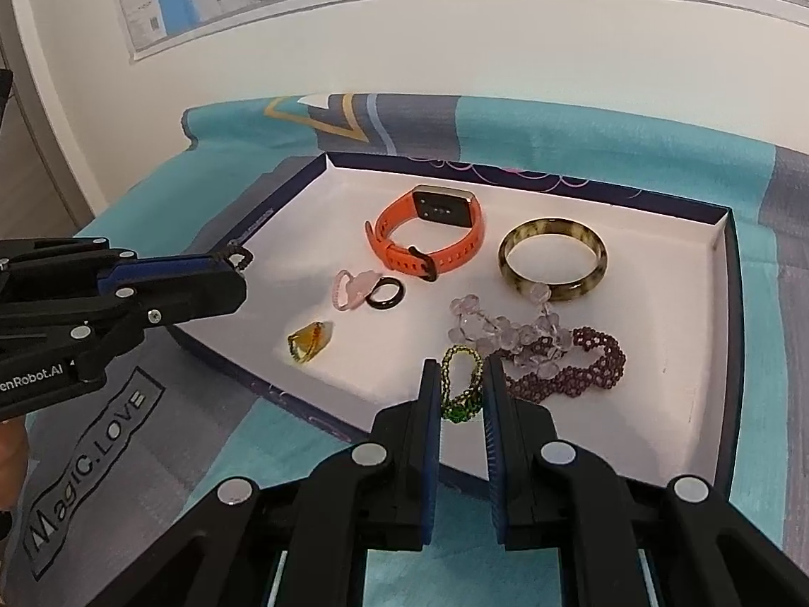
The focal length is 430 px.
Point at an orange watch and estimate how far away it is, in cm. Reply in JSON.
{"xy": [429, 203], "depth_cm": 27.7}
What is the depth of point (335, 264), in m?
0.27
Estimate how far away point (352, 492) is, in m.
0.07
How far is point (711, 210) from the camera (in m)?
0.22
